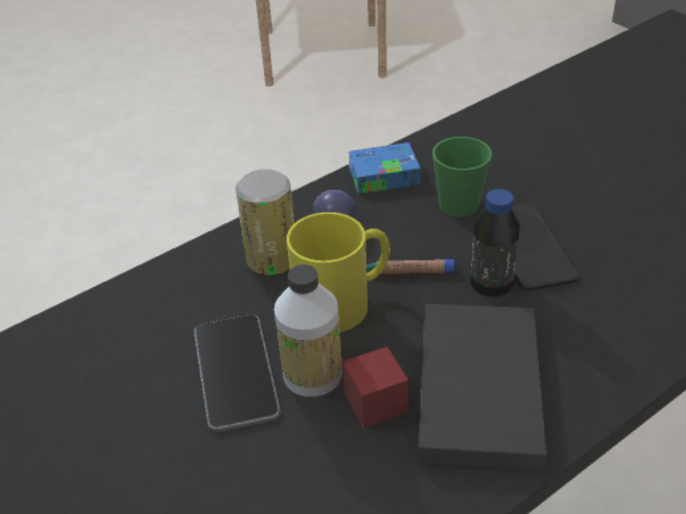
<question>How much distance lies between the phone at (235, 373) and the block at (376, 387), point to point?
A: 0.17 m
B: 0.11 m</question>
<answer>A</answer>
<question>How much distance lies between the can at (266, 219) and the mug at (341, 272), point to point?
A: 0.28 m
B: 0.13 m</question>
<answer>B</answer>
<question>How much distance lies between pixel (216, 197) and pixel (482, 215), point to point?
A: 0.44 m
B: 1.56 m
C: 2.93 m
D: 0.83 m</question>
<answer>B</answer>
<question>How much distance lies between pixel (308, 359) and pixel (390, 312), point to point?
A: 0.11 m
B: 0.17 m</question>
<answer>B</answer>
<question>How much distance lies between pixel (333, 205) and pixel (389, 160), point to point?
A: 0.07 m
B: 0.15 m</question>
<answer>B</answer>
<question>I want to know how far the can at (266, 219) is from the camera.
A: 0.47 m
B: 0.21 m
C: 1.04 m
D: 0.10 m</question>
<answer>C</answer>
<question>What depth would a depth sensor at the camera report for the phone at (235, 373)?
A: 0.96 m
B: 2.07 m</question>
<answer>A</answer>
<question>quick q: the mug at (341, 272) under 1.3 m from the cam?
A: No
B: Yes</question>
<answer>B</answer>
